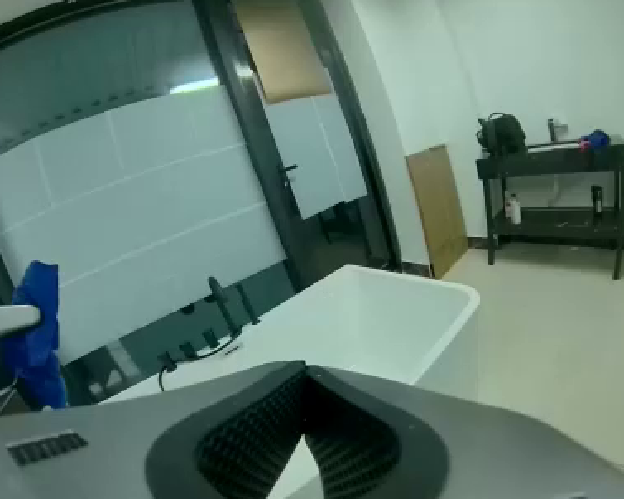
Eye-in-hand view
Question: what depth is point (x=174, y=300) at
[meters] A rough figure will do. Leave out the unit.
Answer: 1.3

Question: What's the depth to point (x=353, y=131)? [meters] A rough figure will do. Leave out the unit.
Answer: 1.7

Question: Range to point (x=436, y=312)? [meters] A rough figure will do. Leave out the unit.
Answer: 0.8

